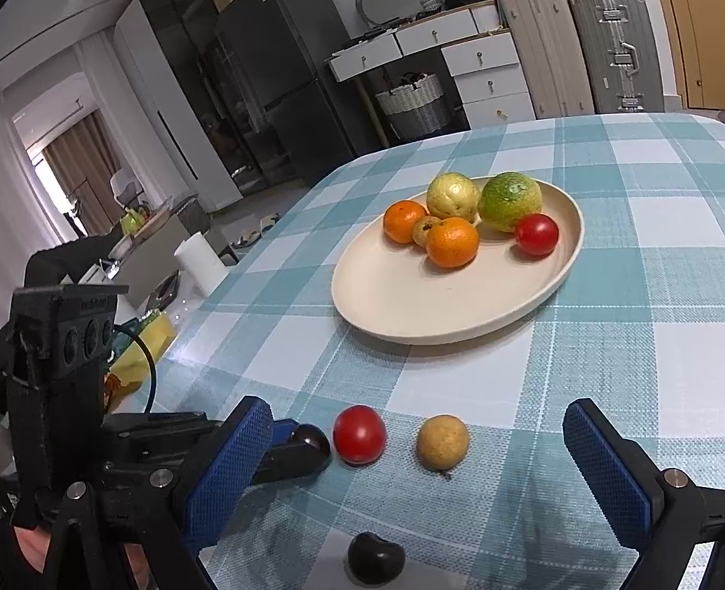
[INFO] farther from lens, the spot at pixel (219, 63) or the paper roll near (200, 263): the spot at pixel (219, 63)
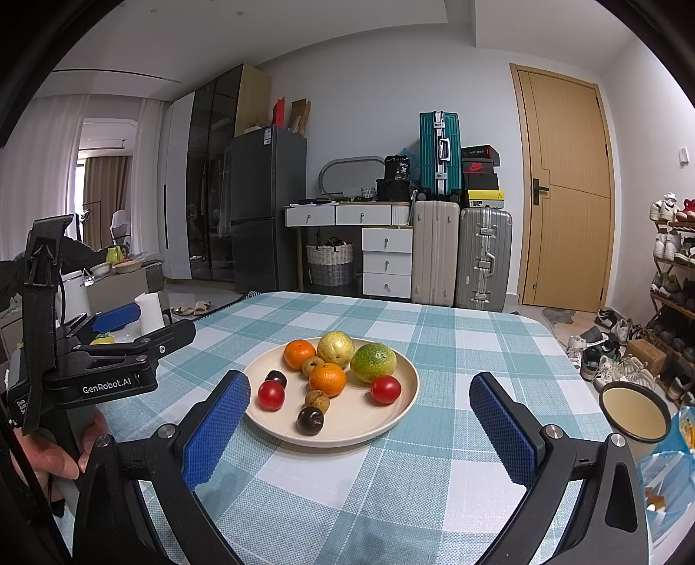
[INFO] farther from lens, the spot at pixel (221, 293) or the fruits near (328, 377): the spot at pixel (221, 293)
